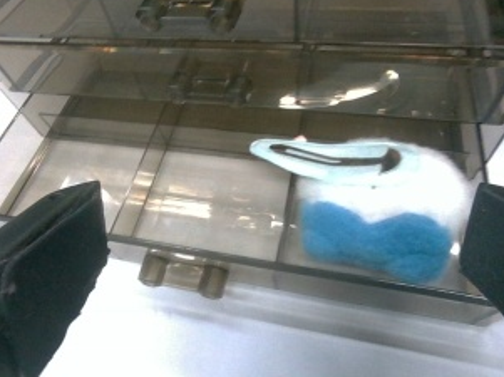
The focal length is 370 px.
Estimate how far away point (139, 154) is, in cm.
20.2
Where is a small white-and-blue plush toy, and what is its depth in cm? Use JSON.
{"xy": [385, 191], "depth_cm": 13.1}
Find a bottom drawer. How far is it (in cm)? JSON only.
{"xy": [200, 203], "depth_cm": 18.0}
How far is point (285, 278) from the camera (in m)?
0.135
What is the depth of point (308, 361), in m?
0.135
